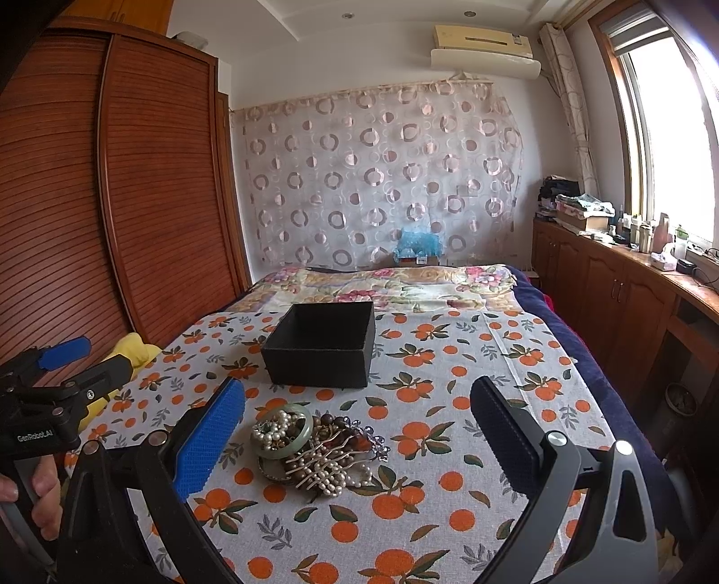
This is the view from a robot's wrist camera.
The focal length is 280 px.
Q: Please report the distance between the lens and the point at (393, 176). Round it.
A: 197 cm.
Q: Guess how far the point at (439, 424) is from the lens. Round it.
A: 26 cm.
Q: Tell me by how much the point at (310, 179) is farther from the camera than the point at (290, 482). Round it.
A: 186 cm.
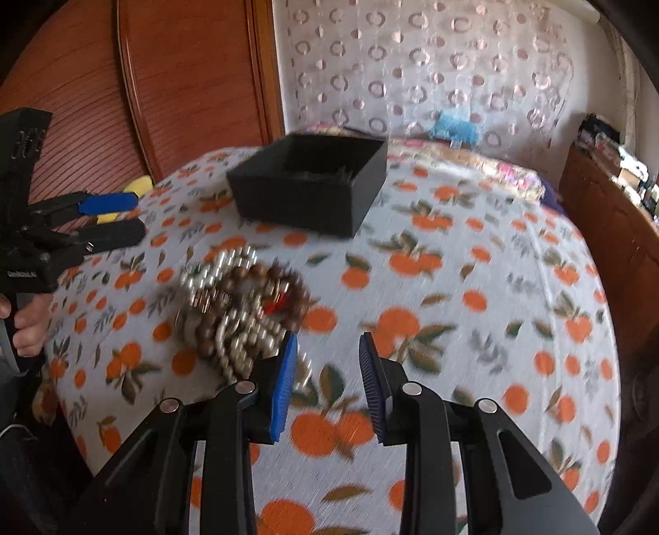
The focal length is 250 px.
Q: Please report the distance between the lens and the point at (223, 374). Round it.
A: 14 cm.
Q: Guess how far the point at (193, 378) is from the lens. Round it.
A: 14 cm.
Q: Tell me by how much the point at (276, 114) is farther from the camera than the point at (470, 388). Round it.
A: 181 cm.
